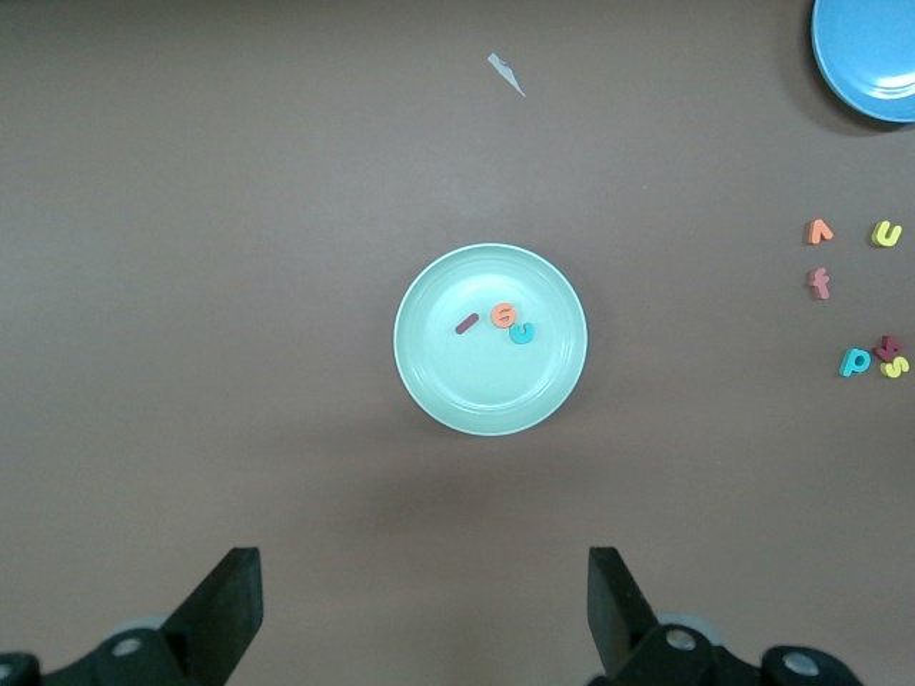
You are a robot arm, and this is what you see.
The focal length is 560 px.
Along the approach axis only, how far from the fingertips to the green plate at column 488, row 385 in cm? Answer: 42.4 cm
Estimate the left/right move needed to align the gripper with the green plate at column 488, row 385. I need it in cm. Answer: right 3.7 cm
